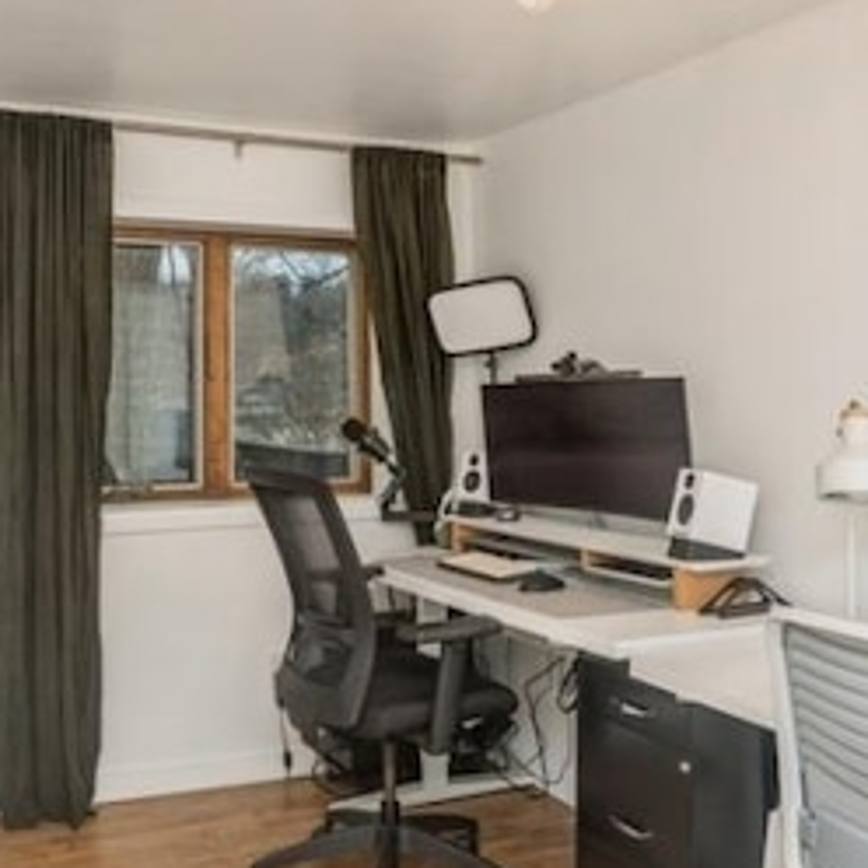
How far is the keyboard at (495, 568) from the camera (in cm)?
331.8
